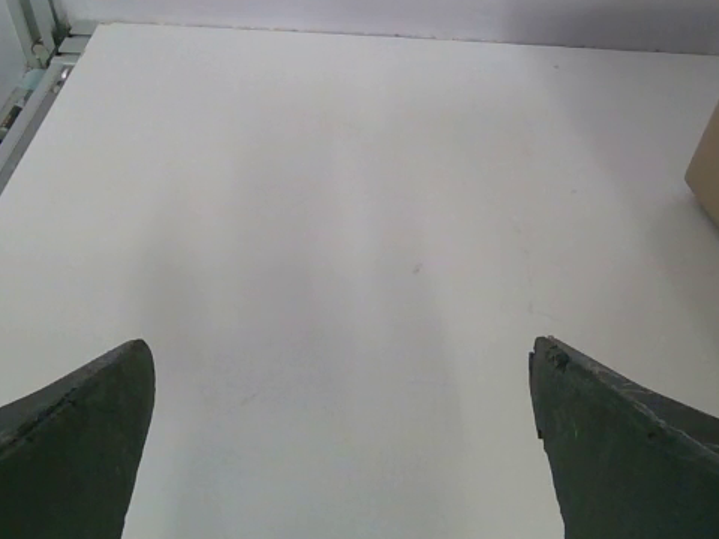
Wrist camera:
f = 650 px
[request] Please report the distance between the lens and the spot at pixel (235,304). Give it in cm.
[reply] Somewhere near 32.2 cm.
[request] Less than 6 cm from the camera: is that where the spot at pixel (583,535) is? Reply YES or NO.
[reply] NO
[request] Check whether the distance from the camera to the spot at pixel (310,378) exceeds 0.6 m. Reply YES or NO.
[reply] NO
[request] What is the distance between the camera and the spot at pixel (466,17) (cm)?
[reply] 53.0 cm, roughly.
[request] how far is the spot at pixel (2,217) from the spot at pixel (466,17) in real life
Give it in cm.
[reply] Estimated: 38.0 cm.
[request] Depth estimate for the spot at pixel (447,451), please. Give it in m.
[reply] 0.275 m, roughly.
